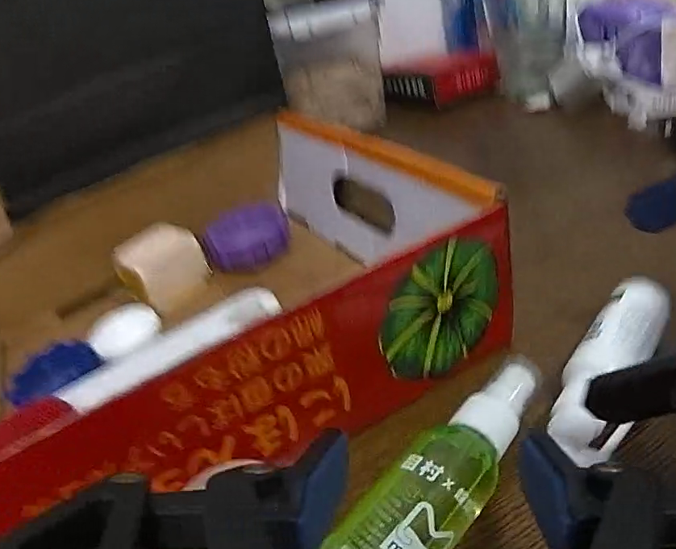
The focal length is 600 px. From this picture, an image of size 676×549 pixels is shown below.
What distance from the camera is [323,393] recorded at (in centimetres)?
21.4

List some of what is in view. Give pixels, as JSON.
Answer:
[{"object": "clear green plastic spray bottle", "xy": [414, 514]}]

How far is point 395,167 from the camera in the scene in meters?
0.291

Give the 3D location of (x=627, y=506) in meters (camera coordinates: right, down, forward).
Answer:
(0.043, 0.036, 0.079)

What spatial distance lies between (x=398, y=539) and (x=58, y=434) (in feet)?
0.349

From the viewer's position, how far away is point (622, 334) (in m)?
0.208

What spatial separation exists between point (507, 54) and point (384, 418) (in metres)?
0.457

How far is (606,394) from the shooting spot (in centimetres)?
15.1

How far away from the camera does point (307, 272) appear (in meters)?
0.354

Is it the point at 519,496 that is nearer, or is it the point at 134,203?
the point at 519,496

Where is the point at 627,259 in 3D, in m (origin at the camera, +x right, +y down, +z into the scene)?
(0.152, -0.009, 0.293)

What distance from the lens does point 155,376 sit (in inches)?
6.99

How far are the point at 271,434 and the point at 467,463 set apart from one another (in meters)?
0.073

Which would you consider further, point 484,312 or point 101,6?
point 101,6

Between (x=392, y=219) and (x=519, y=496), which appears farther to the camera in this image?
(x=392, y=219)

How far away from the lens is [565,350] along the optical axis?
0.247 metres

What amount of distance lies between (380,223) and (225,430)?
160mm

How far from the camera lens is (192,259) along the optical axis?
35.6 centimetres
